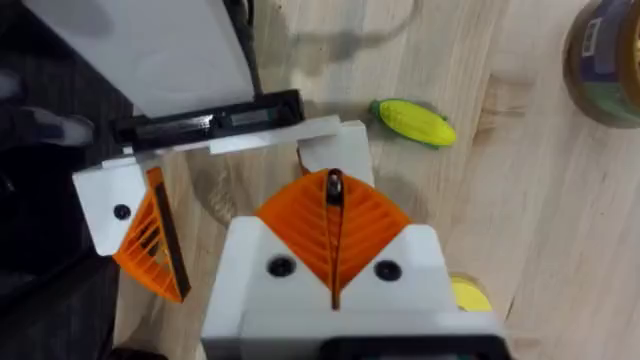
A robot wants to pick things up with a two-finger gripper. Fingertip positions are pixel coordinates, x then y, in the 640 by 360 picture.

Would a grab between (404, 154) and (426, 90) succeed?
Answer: Yes

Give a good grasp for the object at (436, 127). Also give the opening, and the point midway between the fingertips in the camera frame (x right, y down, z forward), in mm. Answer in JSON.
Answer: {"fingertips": [[401, 146], [420, 96]], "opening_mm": 54, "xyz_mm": [89, -54, 378]}

